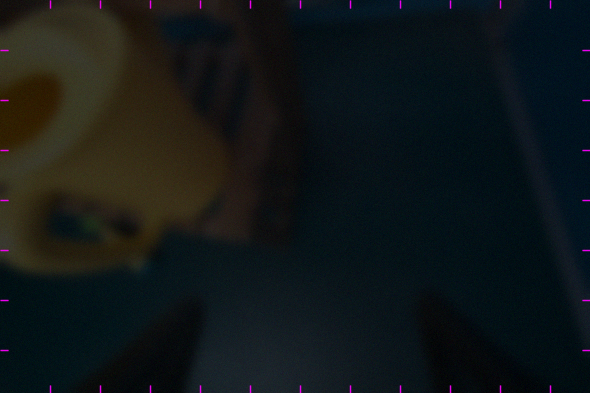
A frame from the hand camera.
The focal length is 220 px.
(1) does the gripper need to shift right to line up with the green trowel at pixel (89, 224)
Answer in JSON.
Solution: {"value": false}
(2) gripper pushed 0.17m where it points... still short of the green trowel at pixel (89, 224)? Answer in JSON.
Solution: {"value": true}
